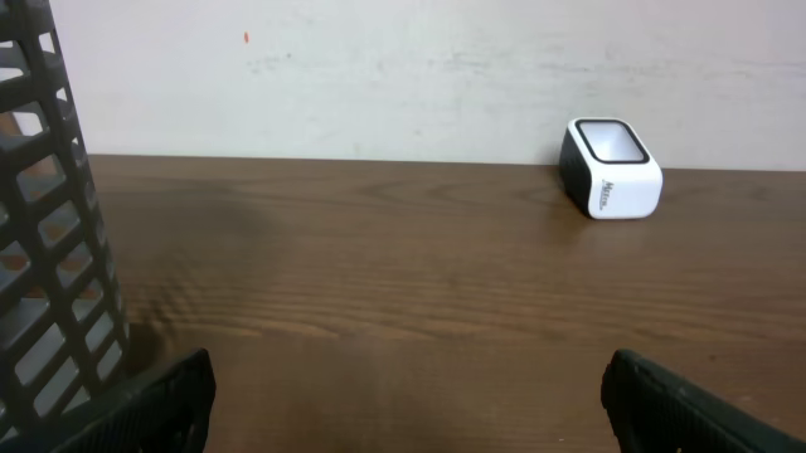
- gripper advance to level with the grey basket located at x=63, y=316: 78 mm.
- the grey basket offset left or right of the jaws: Left 157 mm.
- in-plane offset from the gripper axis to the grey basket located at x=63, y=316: Left 157 mm / down 47 mm.
